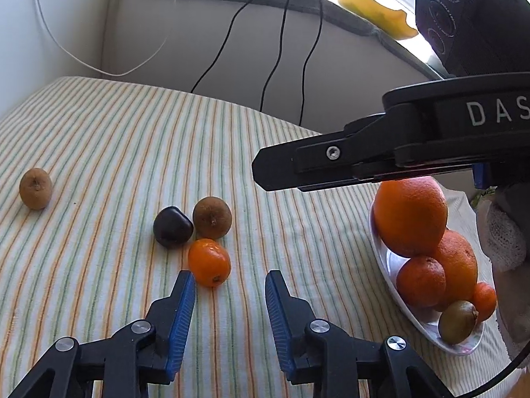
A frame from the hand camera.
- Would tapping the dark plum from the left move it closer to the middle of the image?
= yes
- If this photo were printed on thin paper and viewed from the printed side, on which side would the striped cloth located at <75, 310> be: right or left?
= left
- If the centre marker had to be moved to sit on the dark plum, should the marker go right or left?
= left
